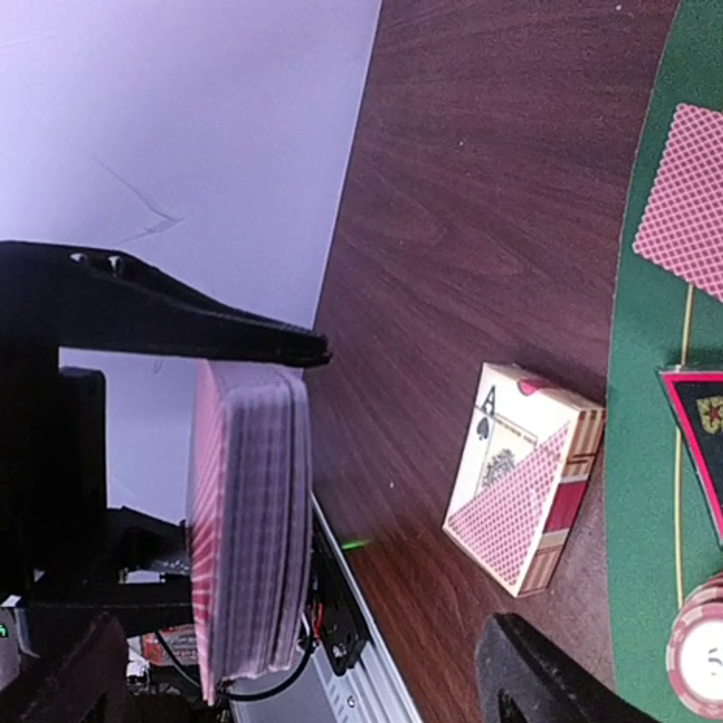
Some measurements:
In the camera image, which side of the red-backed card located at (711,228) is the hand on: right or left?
left
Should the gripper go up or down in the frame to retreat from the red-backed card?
down
